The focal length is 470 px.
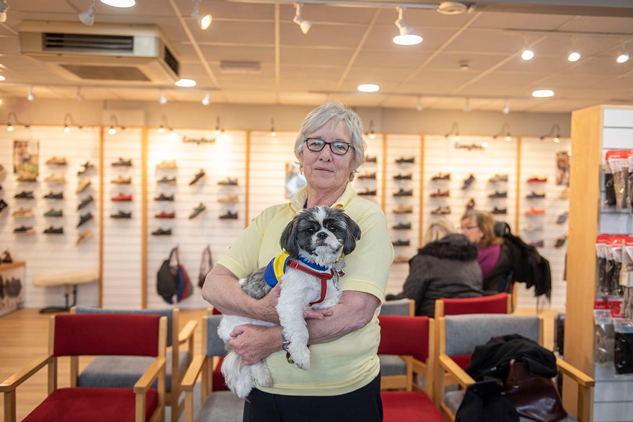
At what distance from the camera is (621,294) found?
285cm

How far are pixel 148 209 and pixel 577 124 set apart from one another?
6.10m

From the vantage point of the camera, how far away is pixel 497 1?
3.13m

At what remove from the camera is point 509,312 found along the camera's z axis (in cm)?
364

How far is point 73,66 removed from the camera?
4432mm

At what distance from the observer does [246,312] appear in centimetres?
155

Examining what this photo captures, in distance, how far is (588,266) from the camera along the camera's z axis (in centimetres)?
296

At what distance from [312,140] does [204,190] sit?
612cm

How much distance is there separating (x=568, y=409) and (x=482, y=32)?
2976 mm

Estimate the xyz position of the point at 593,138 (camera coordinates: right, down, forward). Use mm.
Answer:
(1720, -451, 2911)

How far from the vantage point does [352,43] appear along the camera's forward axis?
4380 millimetres

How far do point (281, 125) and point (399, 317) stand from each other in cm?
513

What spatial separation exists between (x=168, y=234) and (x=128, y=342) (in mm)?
4535

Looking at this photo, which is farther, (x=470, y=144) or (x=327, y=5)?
(x=470, y=144)

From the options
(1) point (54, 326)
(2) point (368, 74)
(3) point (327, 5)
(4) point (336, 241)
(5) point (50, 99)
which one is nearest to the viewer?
(4) point (336, 241)

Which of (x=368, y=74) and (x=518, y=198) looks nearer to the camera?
(x=368, y=74)

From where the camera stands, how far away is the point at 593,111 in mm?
2914

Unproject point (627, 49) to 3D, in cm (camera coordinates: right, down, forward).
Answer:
(286, -148, 431)

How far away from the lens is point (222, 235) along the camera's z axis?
293 inches

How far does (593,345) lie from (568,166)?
220 inches

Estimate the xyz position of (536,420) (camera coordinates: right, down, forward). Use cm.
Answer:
(123, 118, 263)

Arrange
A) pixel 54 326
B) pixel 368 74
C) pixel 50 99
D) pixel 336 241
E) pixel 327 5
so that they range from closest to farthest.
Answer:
pixel 336 241 < pixel 54 326 < pixel 327 5 < pixel 368 74 < pixel 50 99
